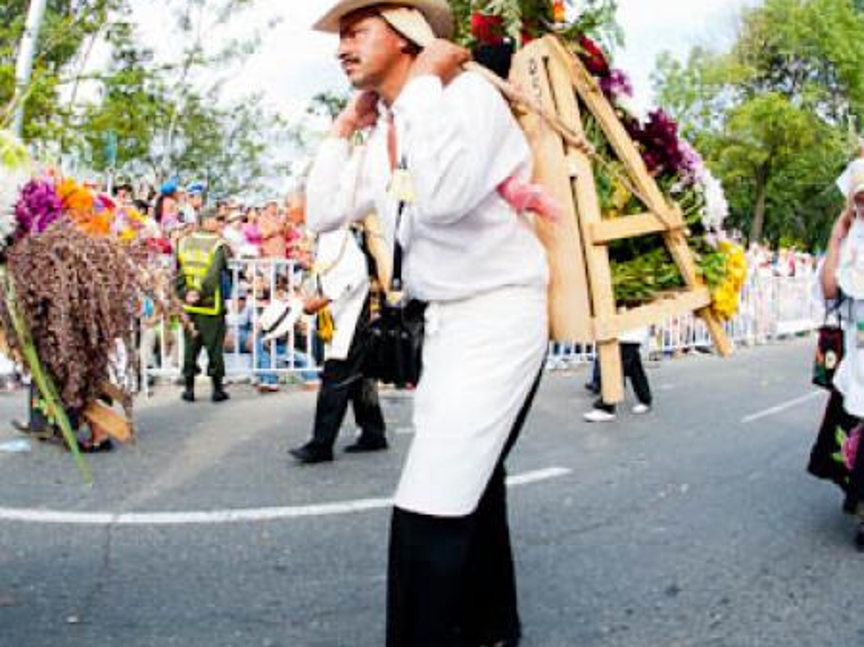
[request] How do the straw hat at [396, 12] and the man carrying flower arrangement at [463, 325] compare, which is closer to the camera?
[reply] the straw hat
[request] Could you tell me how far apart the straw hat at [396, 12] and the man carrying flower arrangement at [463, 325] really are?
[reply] 99 centimeters
